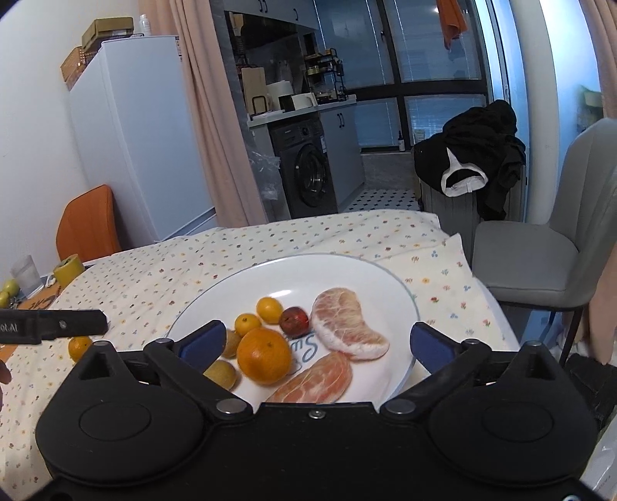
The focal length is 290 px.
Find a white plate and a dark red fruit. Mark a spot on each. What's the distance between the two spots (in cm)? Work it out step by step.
White plate: at (370, 273), depth ≈ 25.1 cm
Dark red fruit: at (294, 321), depth ≈ 22.7 cm
Gap across the image ≈ 7.5 cm
Depth gap = 25.1 - 22.7 = 2.4 cm
Straight-line distance = √(gap across the image² + depth gap²) = √(7.5² + 2.4²) = 7.9 cm
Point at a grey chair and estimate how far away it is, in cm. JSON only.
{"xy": [548, 246], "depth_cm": 73.1}
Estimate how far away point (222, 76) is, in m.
1.062
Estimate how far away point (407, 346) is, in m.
0.174
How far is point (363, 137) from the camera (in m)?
2.619
